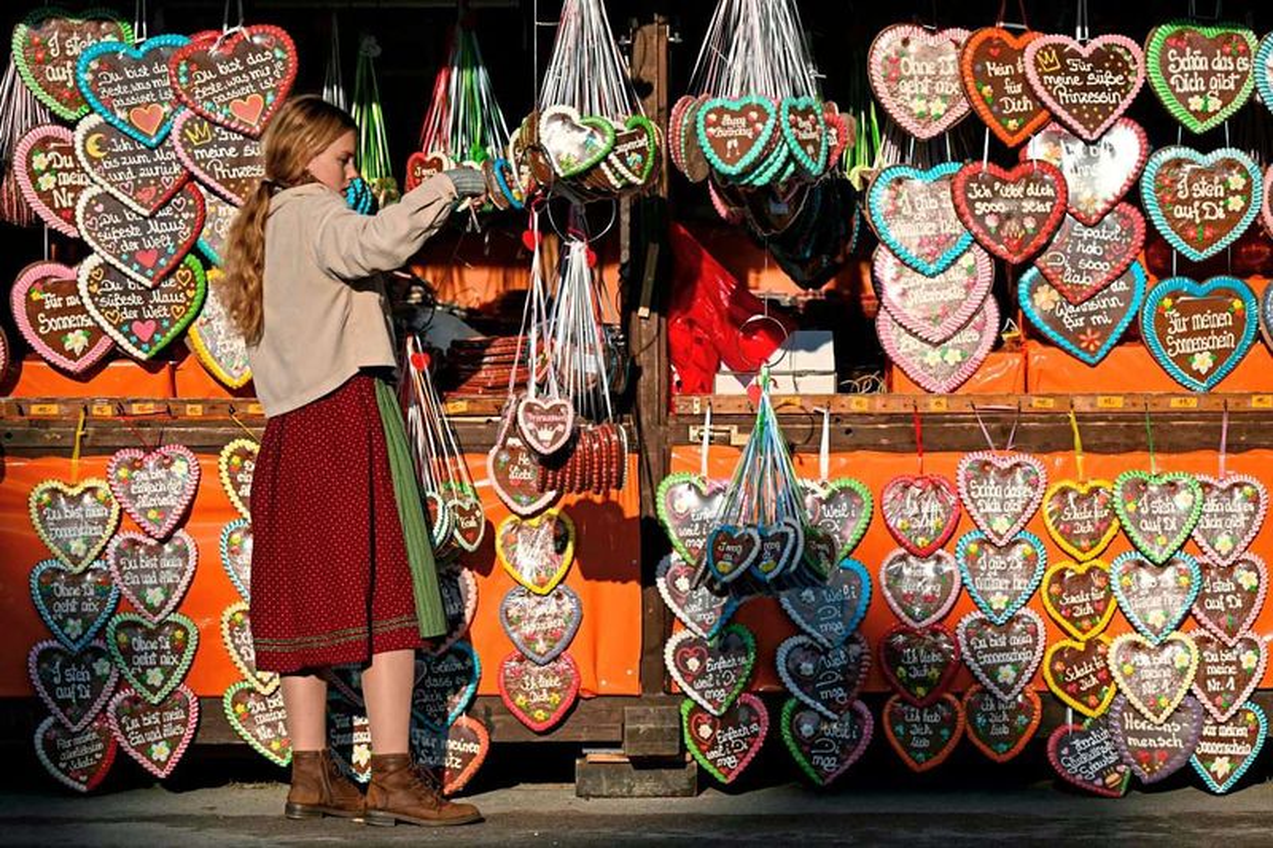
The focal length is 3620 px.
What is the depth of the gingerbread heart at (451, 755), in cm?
978.5
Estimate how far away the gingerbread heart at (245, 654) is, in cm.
982.7
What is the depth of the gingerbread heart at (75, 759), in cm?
978.5
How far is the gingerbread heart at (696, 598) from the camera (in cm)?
983.4
